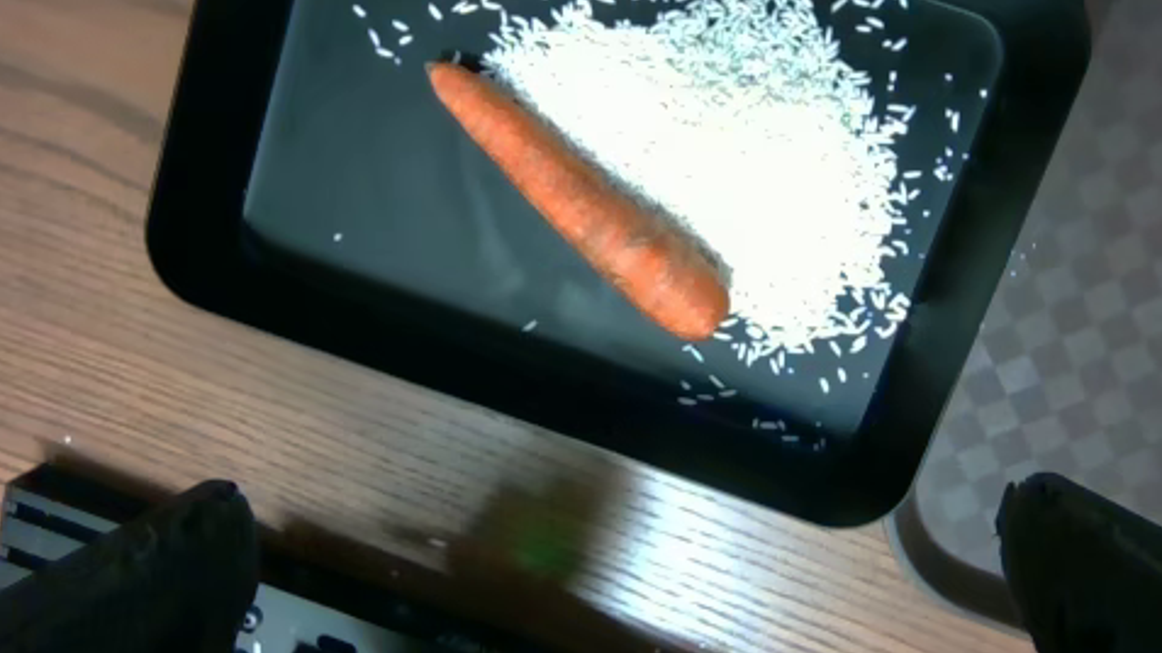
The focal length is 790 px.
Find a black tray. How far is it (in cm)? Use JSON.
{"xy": [315, 154], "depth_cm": 29.8}
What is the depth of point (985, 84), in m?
0.27
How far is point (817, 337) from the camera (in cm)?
28.9
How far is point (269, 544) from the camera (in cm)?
32.3
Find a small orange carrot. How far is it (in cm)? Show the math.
Location: (646, 259)
Edges: (439, 64), (717, 324)
Span in pixels = sqrt((717 - 439)^2 + (324 - 64)^2) = 381 px
Real span ≈ 13.3 cm
Depth = focal length * real span / span in pixels = 790 * 13.3 / 381 = 27.6 cm
